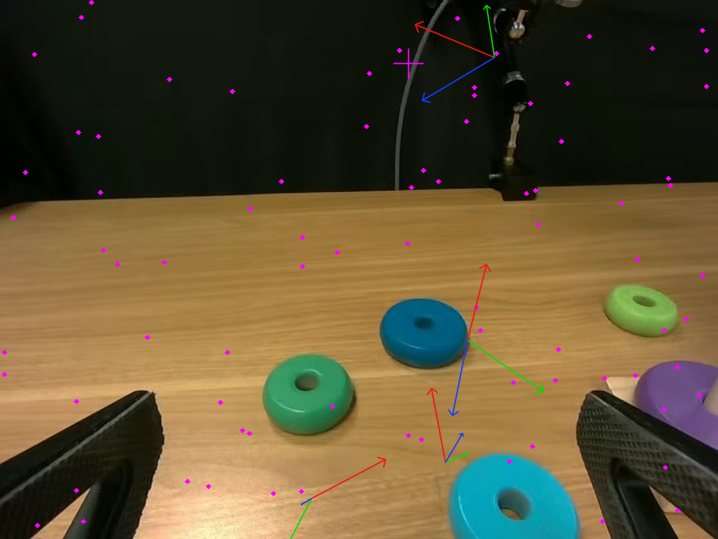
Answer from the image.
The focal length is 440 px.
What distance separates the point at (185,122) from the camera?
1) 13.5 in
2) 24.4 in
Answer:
2
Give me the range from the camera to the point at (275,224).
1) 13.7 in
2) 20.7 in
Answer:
2
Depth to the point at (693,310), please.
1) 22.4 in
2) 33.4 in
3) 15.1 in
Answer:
3
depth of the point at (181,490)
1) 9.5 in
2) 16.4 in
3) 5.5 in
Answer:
1
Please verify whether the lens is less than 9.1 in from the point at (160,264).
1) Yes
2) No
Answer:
2
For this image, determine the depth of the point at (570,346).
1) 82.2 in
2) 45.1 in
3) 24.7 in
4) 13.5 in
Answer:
4
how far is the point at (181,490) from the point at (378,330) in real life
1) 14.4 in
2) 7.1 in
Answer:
2
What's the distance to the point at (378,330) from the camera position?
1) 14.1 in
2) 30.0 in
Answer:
1
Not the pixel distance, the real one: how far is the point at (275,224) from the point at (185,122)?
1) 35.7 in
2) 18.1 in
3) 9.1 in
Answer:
3
